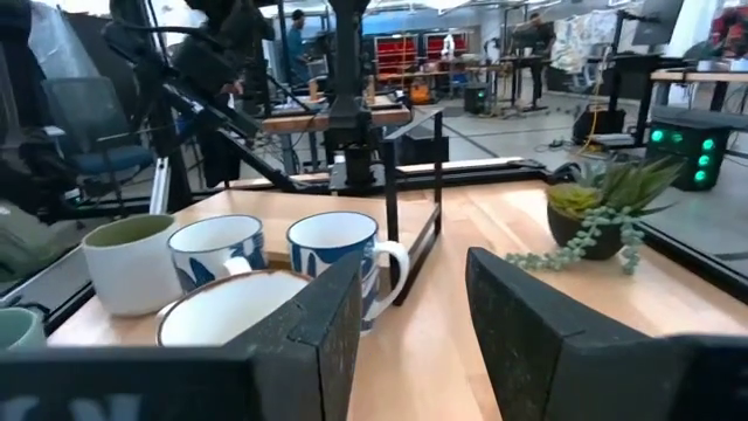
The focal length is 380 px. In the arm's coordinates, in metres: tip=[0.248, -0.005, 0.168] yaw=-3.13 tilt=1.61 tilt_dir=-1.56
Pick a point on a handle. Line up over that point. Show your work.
Handle: at (390, 247)
Where the gripper would land: below the picture
Gap right in the picture ≈ -0.001 m
Gap up in the picture ≈ 0.204 m
Picture right, in the arm's axes = (cos(yaw), sin(yaw)) = (cos(-3.13), sin(-3.13)) = (-1.000, -0.012)
Picture up, in the arm's axes = (-sin(yaw), cos(yaw)) = (0.012, -1.000)
Move = gap right × picture right + gap up × picture up = -0.001 × (-1.000, -0.012) + 0.204 × (0.012, -1.000) = (0.003, -0.204) m
Goal = tip + move = (0.248, -0.005) + (0.003, -0.204) = (0.251, -0.209) m
Distance to move = √(0.003² + (-0.204)²) = 0.204 m
Lined up already (within 0.02 m)? 0.204 ≥ 0.02, so no
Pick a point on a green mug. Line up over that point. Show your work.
Green mug: at (21, 322)
Where the gripper would land: below the picture
Gap right in the picture ≈ -0.265 m
Gap up in the picture ≈ 0.127 m
Picture right, in the arm's axes = (cos(yaw), sin(yaw)) = (cos(-3.13), sin(-3.13)) = (-1.000, -0.012)
Picture up, in the arm's axes = (-sin(yaw), cos(yaw)) = (0.012, -1.000)
Move = gap right × picture right + gap up × picture up = -0.265 × (-1.000, -0.012) + 0.127 × (0.012, -1.000) = (0.267, -0.124) m
Goal = tip + move = (0.248, -0.005) + (0.267, -0.124) = (0.515, -0.129) m
Distance to move = √(0.267² + (-0.124)²) = 0.294 m
Lined up already (within 0.02 m)? 0.294 ≥ 0.02, so no
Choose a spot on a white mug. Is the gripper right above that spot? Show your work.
White mug: at (125, 252)
Where the gripper would land: below the picture
Gap right in the picture ≈ -0.272 m
Gap up in the picture ≈ 0.254 m
Picture right, in the arm's axes = (cos(yaw), sin(yaw)) = (cos(-3.13), sin(-3.13)) = (-1.000, -0.012)
Picture up, in the arm's axes = (-sin(yaw), cos(yaw)) = (0.012, -1.000)
Move = gap right × picture right + gap up × picture up = -0.272 × (-1.000, -0.012) + 0.254 × (0.012, -1.000) = (0.275, -0.251) m
Goal = tip + move = (0.248, -0.005) + (0.275, -0.251) = (0.523, -0.256) m
Distance to move = √(0.275² + (-0.251)²) = 0.372 m
Lined up (within 0.02 m)? 0.372 ≥ 0.02, so no
